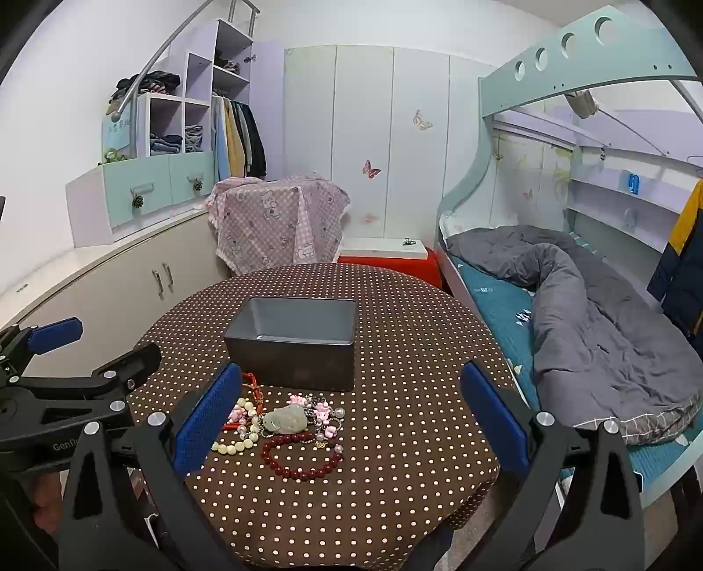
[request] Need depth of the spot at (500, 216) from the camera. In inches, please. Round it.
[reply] 68 in.
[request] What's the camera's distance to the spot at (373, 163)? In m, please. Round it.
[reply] 1.70 m.
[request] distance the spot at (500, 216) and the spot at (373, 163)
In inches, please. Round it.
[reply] 39 in.
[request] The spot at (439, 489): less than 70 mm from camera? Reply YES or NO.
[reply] NO.
